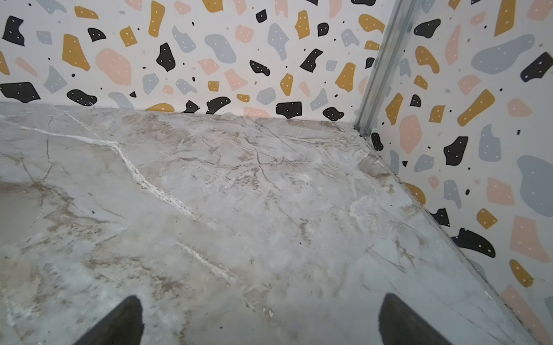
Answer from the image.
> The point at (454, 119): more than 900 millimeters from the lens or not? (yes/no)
No
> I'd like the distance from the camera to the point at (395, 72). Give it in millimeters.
479 millimeters
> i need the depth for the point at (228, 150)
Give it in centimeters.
36 centimeters
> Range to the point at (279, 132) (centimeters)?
43 centimeters
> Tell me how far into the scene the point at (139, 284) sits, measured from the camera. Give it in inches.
8 inches
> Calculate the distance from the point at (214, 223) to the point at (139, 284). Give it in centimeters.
8 centimeters
